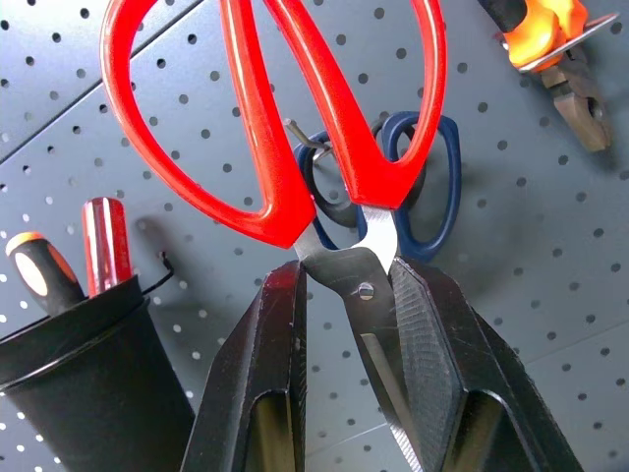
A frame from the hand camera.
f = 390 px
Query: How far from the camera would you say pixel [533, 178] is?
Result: 23.5 cm
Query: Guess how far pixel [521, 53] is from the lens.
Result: 19.1 cm
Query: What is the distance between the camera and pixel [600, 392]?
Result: 26.5 cm
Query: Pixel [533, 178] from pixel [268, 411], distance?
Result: 23.3 cm
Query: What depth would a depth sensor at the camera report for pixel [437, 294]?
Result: 7.8 cm
